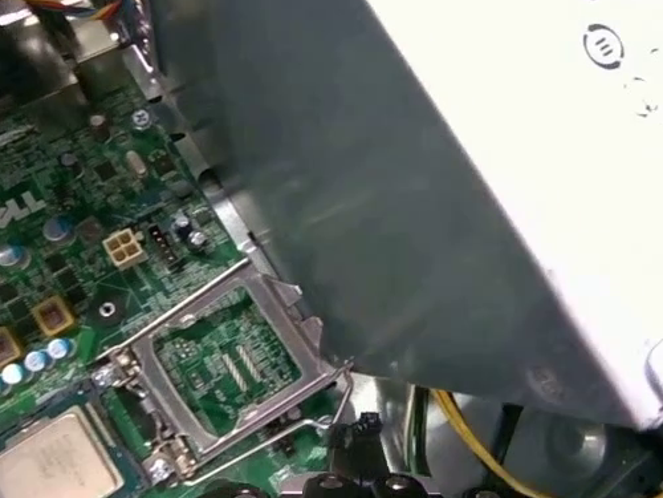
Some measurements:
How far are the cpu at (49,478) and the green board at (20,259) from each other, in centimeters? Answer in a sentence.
The estimated distance from the green board at (20,259) to the cpu at (49,478) is 7 centimeters.
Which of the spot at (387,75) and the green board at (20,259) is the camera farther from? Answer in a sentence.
Of the spot at (387,75) and the green board at (20,259), the one sitting further away is the green board at (20,259).
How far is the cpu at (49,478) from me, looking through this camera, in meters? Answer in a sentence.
The cpu at (49,478) is at a depth of 0.16 meters.
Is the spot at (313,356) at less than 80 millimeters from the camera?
Nope
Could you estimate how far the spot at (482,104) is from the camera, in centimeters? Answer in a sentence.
The z-distance from the camera to the spot at (482,104) is 6 centimeters.
